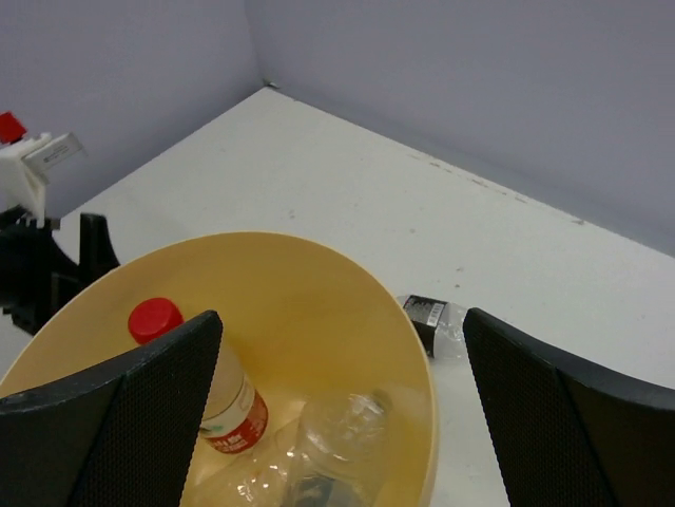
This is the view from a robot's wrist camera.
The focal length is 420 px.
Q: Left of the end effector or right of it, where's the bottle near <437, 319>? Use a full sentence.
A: To reach the bottle near <437, 319>, the hand has to go right.
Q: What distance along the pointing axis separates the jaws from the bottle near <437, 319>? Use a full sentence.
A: To be level with the bottle near <437, 319>, the gripper must still advance 150 mm.
